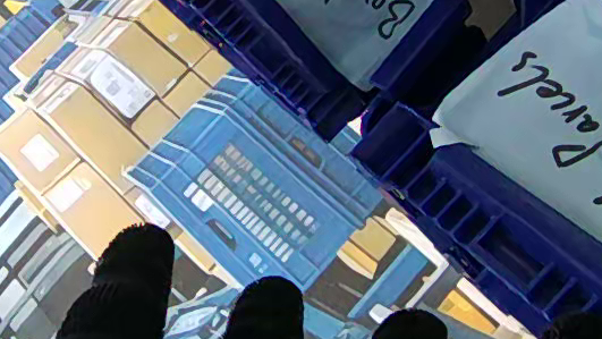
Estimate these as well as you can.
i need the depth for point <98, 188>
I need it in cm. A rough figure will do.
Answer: 58 cm
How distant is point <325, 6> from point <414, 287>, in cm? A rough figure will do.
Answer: 27 cm
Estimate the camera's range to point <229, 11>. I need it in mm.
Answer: 339 mm
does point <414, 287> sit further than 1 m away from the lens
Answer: No
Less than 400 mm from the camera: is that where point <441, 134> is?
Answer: Yes
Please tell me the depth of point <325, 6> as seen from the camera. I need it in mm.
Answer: 382 mm
